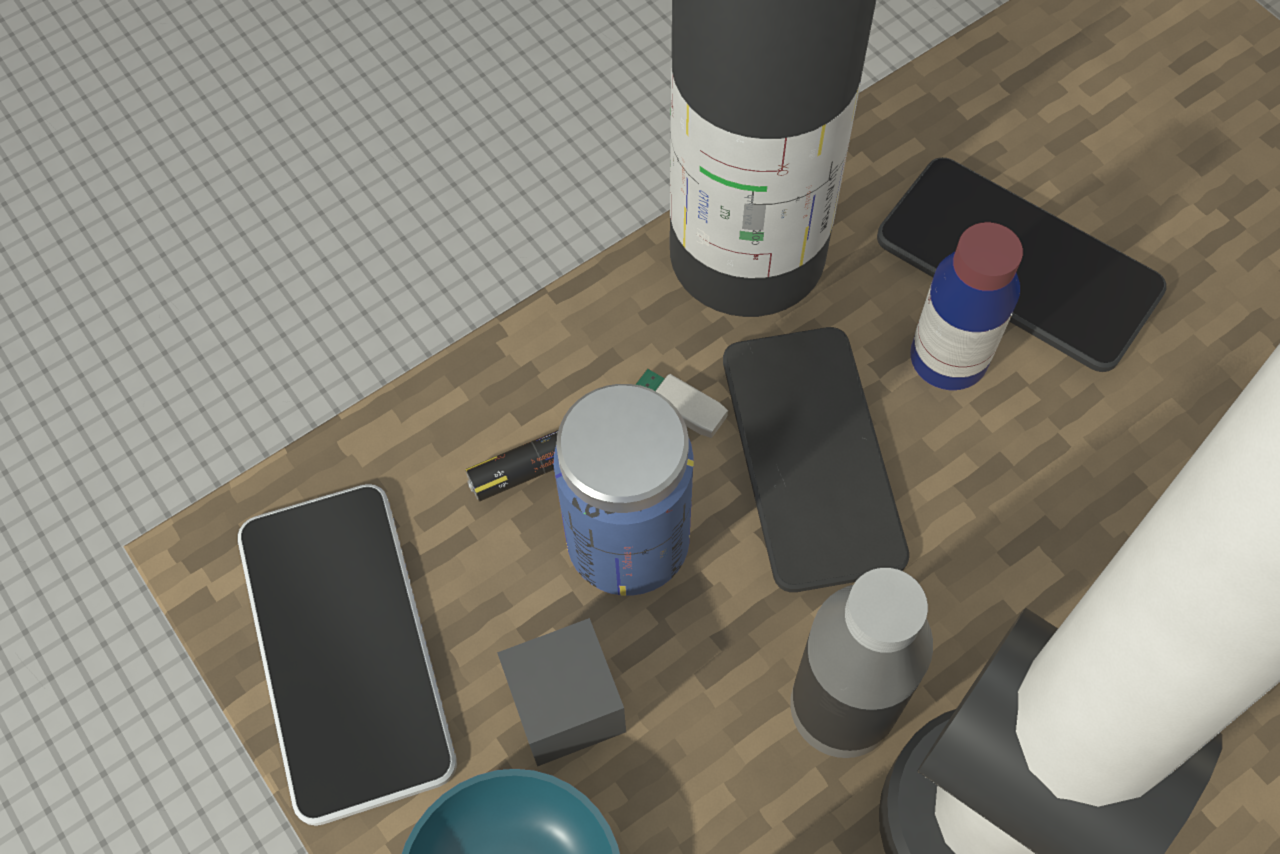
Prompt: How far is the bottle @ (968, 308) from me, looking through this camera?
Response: 0.67 m

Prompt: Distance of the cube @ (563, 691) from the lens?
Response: 0.62 m

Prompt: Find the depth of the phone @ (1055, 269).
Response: 0.76 m

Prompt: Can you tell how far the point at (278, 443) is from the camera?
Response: 1.76 m

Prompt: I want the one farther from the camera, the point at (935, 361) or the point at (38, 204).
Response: the point at (38, 204)

